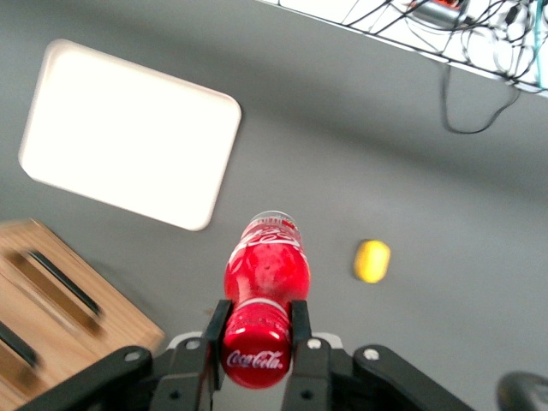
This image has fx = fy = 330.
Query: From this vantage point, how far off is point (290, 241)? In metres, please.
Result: It's 0.191 metres away.
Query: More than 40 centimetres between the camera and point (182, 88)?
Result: yes
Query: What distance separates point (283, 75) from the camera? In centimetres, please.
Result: The camera is 62.1 centimetres from point (283, 75).
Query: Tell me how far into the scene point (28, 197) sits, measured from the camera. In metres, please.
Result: Estimated at 0.645 metres.
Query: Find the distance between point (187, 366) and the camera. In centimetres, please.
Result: Somewhere near 9.9 centimetres.
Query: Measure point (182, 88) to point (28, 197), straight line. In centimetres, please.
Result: 37.4 centimetres
